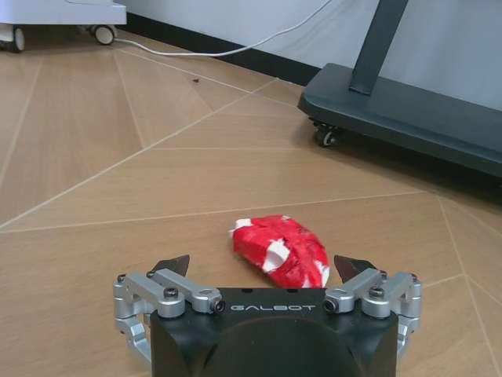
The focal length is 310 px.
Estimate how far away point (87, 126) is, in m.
0.423
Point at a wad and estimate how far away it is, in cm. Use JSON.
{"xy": [281, 250], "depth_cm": 24.0}
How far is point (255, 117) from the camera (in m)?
0.595
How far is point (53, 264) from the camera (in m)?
0.229
